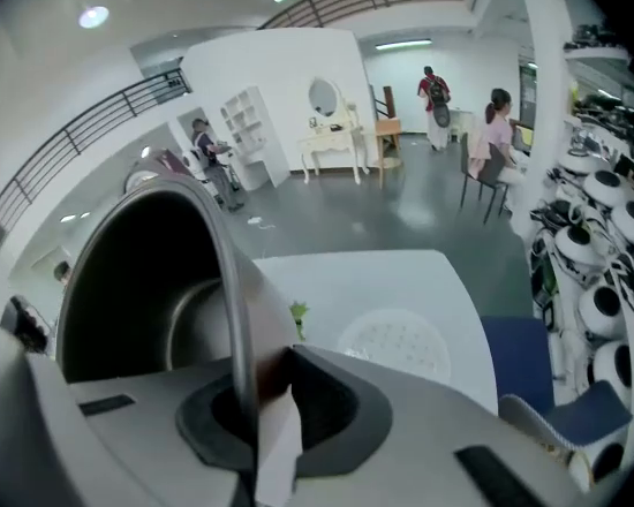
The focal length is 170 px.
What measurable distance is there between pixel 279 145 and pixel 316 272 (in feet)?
11.490

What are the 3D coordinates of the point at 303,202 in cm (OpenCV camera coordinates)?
(-19.1, -77.7, 257.8)

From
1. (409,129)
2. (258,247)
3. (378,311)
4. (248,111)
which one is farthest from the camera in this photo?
(409,129)

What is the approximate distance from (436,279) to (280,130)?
3592 millimetres

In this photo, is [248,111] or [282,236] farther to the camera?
[248,111]

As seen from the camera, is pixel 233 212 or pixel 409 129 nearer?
pixel 233 212

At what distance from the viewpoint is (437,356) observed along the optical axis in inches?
11.31

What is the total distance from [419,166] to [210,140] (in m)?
3.520

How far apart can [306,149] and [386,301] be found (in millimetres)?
2806

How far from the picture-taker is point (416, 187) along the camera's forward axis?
2161 millimetres

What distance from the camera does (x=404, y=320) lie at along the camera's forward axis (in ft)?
1.167

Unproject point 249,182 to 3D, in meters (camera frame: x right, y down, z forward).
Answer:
(-1.469, -1.606, 3.563)

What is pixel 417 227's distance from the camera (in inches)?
65.68

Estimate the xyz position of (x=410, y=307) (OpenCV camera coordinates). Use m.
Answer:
(0.233, 0.128, 0.396)

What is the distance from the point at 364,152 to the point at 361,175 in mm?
369

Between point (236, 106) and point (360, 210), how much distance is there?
3.203m

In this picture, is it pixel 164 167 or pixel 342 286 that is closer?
pixel 164 167

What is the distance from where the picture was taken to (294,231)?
2.121m

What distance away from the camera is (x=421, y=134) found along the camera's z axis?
3.895 meters

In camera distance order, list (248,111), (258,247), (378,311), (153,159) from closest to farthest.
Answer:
(153,159) → (378,311) → (258,247) → (248,111)

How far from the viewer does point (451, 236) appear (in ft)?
4.846

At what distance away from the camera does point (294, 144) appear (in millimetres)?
3031

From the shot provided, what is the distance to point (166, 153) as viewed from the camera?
20.5 cm
